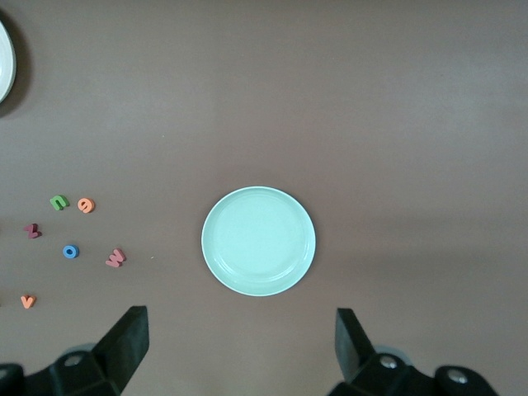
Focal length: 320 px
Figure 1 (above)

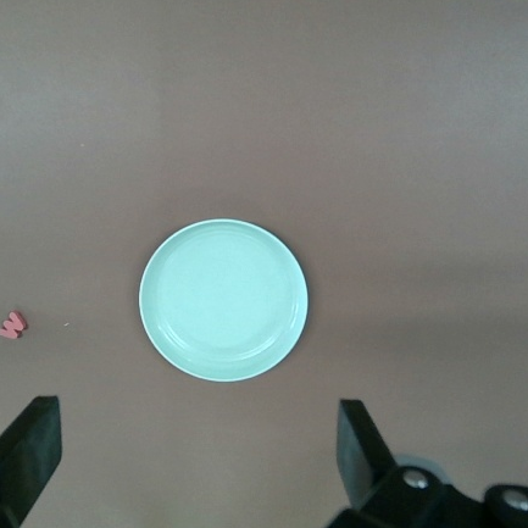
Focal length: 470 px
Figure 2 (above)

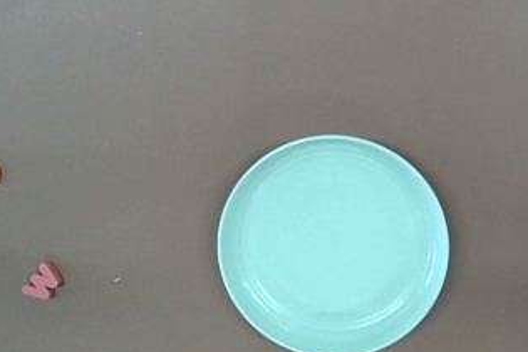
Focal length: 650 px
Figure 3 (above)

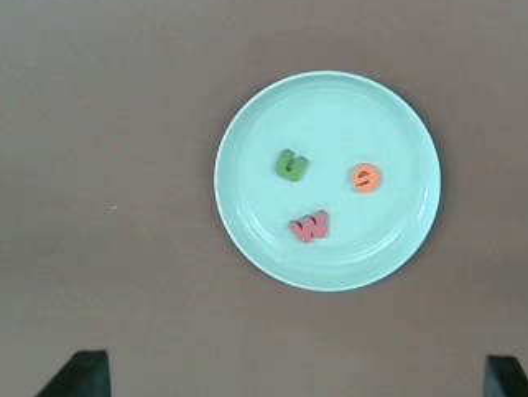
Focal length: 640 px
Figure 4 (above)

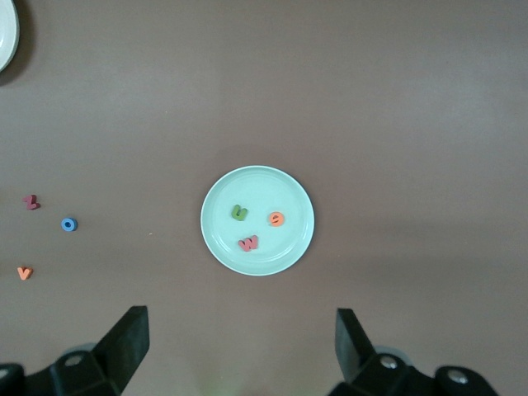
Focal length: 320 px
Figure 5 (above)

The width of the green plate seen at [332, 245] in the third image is 199 mm.
